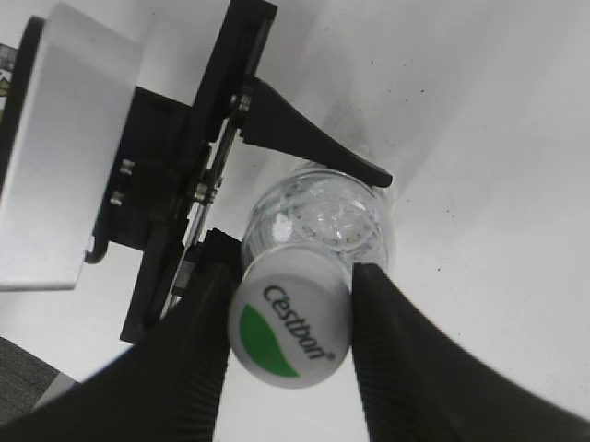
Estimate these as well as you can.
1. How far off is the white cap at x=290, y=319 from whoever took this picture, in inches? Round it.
4
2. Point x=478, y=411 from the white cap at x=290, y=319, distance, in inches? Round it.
2
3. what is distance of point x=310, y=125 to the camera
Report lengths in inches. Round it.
7
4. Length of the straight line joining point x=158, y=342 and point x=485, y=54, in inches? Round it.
9
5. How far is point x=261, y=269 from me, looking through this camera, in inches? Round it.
4
